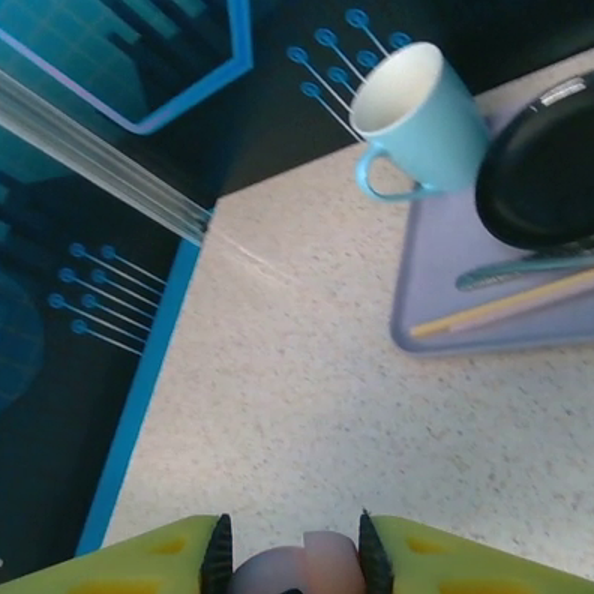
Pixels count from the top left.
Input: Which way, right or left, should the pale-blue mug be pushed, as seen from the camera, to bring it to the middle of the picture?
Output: Left.
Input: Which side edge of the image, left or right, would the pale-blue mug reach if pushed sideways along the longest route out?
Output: Left.
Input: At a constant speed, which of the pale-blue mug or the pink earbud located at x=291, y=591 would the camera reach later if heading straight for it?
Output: The pale-blue mug.
